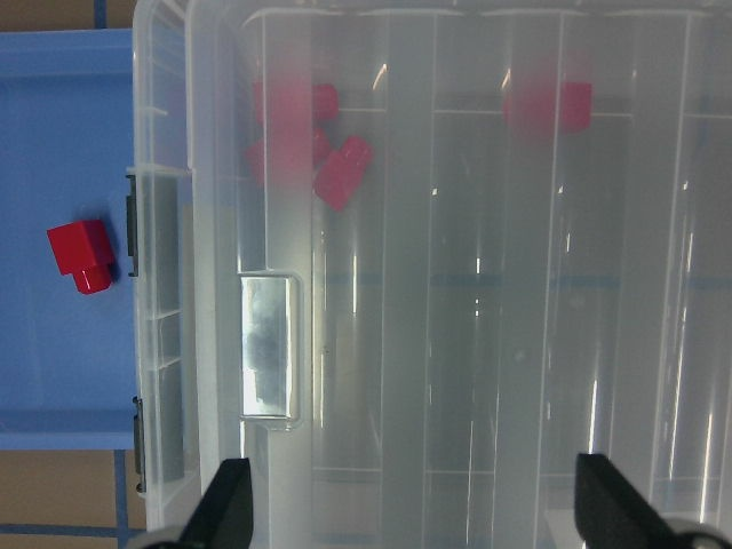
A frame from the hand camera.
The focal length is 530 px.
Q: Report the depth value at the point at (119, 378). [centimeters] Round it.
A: Estimated at 46cm.
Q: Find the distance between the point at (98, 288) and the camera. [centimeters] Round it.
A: It's about 43cm away.
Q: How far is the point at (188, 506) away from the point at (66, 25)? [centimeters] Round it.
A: It comes to 38cm.
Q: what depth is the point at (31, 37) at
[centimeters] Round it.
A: Approximately 40cm.
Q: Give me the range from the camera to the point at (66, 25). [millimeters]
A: That's 426mm.
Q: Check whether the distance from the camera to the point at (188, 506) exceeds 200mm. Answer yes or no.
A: Yes
